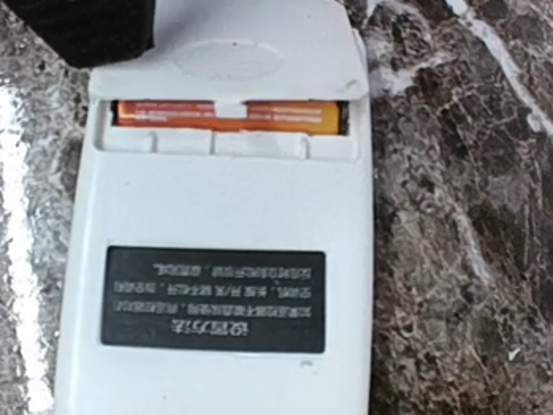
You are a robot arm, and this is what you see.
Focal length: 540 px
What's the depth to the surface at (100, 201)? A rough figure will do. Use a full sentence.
In camera coordinates, the surface at (100, 201) has a depth of 9 centimeters.
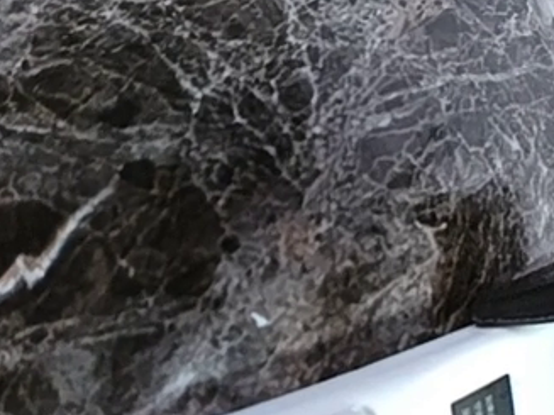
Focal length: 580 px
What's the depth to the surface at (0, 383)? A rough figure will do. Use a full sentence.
In camera coordinates, the surface at (0, 383) has a depth of 9 centimeters.
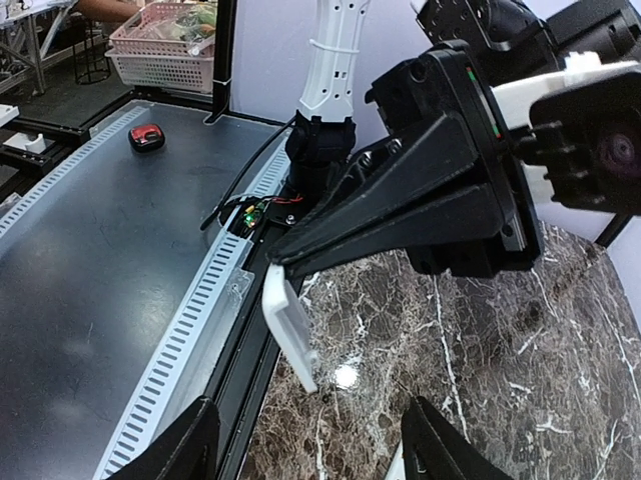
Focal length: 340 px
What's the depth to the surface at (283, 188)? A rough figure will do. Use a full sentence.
In camera coordinates, the surface at (283, 188) has a depth of 55 centimeters.
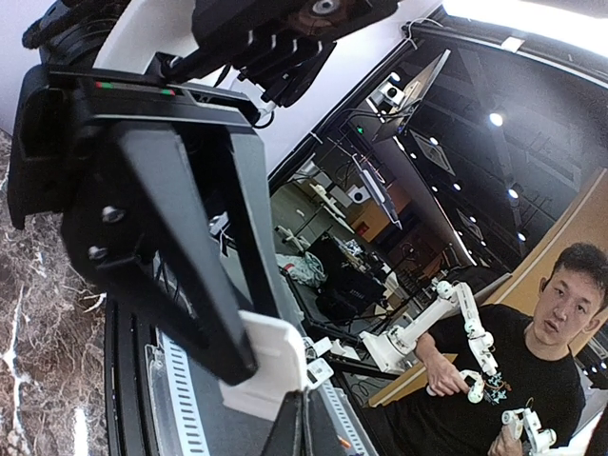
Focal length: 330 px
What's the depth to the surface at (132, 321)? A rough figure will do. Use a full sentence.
In camera coordinates, the surface at (132, 321) has a depth of 40 centimeters.
